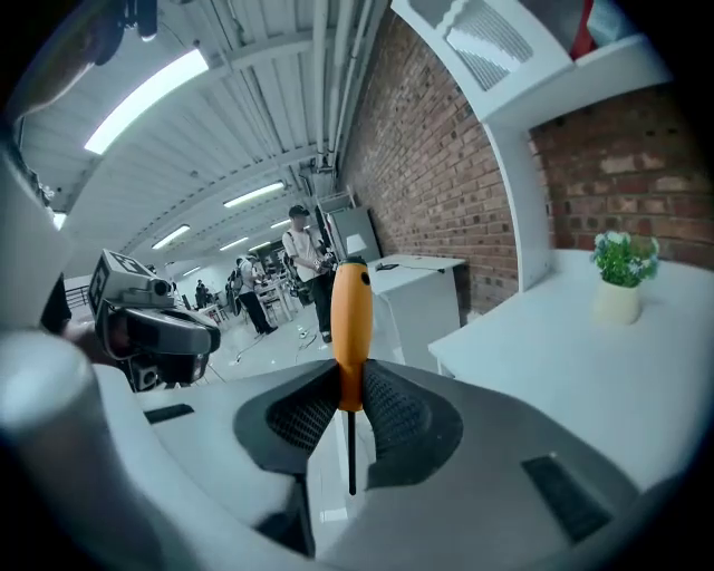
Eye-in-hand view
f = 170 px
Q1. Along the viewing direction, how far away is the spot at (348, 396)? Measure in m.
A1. I'd estimate 0.098 metres.

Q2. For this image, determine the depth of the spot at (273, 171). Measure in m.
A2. 2.650 metres, roughly.

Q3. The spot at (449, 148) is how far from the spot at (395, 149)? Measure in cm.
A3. That's roughly 61.7 centimetres.

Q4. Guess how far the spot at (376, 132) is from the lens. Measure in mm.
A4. That's 1303 millimetres.

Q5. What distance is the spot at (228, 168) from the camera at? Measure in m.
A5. Estimated at 2.092 metres.

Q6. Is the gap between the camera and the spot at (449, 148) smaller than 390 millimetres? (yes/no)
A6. No

